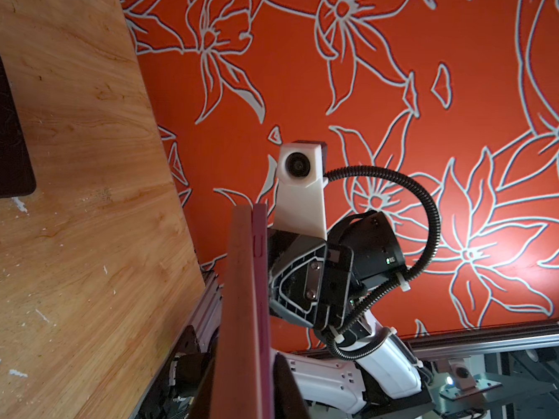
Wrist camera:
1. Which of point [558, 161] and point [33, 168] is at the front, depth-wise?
Point [33, 168]
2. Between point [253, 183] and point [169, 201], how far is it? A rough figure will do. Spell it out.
Two hundred eighteen millimetres
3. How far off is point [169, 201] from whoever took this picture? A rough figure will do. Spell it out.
Five hundred ninety-three millimetres
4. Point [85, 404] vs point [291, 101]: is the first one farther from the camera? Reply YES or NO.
NO
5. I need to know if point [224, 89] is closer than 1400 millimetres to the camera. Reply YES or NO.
YES
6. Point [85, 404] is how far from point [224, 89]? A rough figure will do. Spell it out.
Six hundred fourteen millimetres
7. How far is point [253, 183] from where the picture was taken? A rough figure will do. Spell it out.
Seven hundred sixteen millimetres
